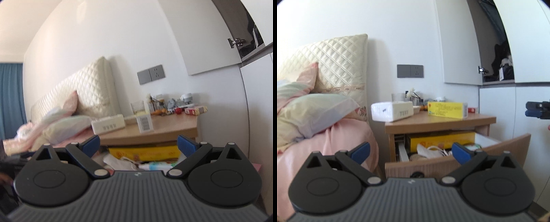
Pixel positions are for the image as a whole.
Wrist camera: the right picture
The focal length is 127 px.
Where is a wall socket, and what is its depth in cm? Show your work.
Pixel: (410, 71)
Opposite edges: (396, 71), (423, 71)
Apparent size = 423 − 396 = 27 px
True size ≈ 17.7 cm
Distance from the camera = focal length × true size / apparent size = 127 × 17.7 / 27 = 83.3 cm
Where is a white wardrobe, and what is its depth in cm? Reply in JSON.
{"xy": [515, 111], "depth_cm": 57.6}
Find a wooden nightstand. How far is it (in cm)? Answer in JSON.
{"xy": [430, 123], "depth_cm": 35.8}
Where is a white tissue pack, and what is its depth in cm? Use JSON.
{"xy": [392, 111], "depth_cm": 37.4}
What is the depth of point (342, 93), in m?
0.571
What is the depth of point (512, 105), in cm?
60.1
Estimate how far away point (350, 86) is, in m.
0.583
